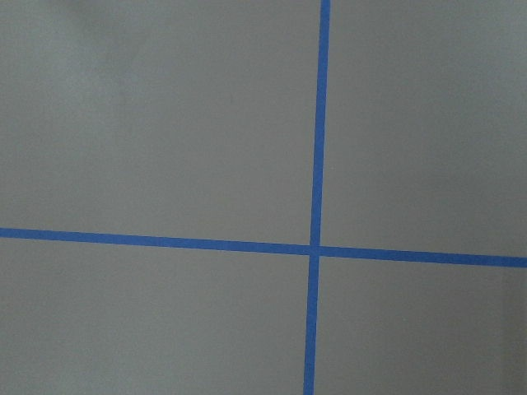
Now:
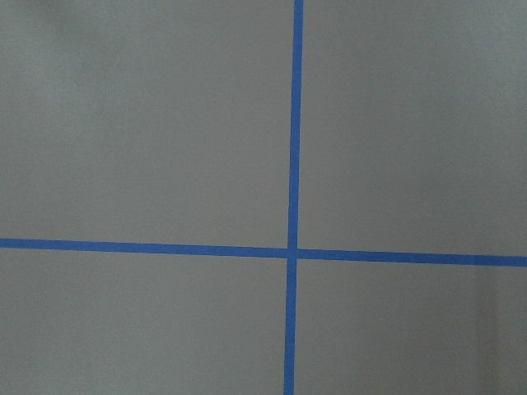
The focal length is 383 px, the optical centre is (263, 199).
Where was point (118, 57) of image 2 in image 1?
[141, 49]
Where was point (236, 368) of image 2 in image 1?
[255, 365]
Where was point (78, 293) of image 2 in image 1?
[97, 285]
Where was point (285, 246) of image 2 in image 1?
[307, 243]
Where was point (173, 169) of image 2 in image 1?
[195, 163]
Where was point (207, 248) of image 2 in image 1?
[228, 243]
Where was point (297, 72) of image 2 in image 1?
[323, 66]
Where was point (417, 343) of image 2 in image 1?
[441, 345]
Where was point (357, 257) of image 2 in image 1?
[381, 256]
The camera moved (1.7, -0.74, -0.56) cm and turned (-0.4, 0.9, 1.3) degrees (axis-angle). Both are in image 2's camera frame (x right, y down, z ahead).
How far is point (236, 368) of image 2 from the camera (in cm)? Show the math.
Match in image 1: (255, 365)
Lens distortion: small
Without the rotation = (255, 365) rotated by (0.4, -0.9, -1.3) degrees = (253, 362)
Disparity in x = 253 - 236 = 17 px
Pixels from centre = 253 - 263 = -10 px
Depth = (focal length × move right - pixels from centre × move ahead) / disparity = (383 × 1.7 - (-10) × (-0.56)) / 17 = (651.1 - 5.6) / 17 = 645.5 / 17 = 38.0 cm
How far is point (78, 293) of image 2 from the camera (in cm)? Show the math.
Match in image 1: (97, 285)
Lens distortion: small
Without the rotation = (97, 285) rotated by (0.4, -0.9, -1.3) degrees = (92, 287)
Disparity in x = 92 - 78 = 14 px
Pixels from centre = 92 - 263 = -171 px
Depth = (focal length × move right - pixels from centre × move ahead) / disparity = (383 × 1.7 - (-171) × (-0.56)) / 14 = (651.1 - 95.76) / 14 = 555.34 / 14 = 39.7 cm
